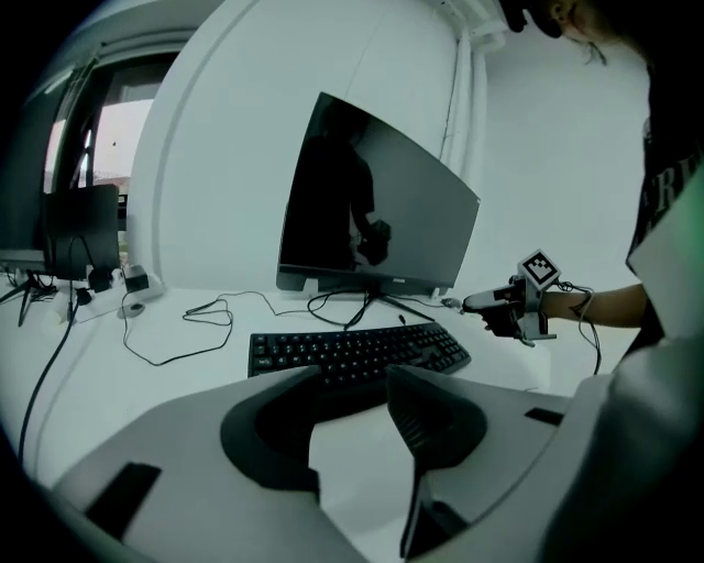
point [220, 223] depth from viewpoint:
366 mm
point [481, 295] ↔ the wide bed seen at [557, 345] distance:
not visible
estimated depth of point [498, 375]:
300 mm
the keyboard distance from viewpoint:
279 mm
